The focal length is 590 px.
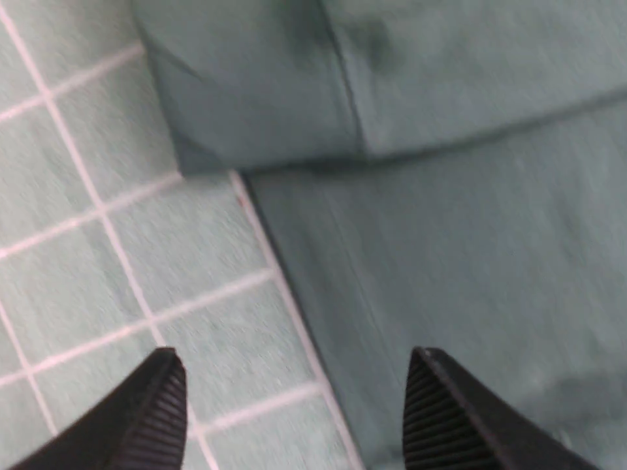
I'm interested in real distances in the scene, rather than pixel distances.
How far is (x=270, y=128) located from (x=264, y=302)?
0.06 m

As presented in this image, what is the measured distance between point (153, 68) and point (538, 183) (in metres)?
0.12

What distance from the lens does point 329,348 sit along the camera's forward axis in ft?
0.62

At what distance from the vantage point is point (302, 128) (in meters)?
0.17

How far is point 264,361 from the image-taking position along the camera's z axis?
7.52 inches

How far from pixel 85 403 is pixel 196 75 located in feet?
0.38

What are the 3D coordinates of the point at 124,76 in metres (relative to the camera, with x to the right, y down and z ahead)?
(-0.060, -0.050, 0.184)

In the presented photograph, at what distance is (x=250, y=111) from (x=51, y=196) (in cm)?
7.2

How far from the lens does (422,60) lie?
16.9cm

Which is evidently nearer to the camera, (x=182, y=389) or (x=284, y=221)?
(x=182, y=389)

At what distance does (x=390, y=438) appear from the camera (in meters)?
0.19

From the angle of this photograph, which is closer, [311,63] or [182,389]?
[182,389]

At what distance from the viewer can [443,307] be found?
18.5 cm

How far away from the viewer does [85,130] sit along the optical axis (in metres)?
0.19

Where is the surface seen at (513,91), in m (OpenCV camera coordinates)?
(0.055, -0.040, 0.169)

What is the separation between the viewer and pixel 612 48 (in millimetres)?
163

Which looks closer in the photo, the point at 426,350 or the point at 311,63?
the point at 426,350

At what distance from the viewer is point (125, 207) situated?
0.19 metres

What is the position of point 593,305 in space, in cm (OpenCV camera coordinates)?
(8.4, 2.1, 18.3)

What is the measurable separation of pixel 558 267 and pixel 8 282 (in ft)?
0.58
